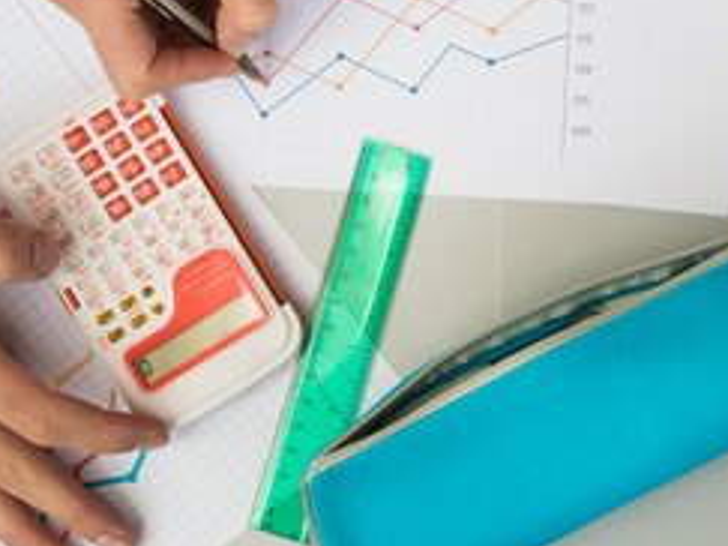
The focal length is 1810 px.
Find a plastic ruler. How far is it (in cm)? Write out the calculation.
Pixel: (343, 328)
Edges: (277, 535), (402, 151)
Size in the image = √((402 − 277)² + (535 − 151)²) = 404 px
Real size ≈ 15.2 cm
Distance = focal length × real size / size in the image = 1810 × 15.2 / 404 = 68.1 cm
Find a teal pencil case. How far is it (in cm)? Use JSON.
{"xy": [579, 418], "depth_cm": 62.1}
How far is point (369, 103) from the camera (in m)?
0.683
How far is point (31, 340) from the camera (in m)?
0.701
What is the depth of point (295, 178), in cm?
68.9
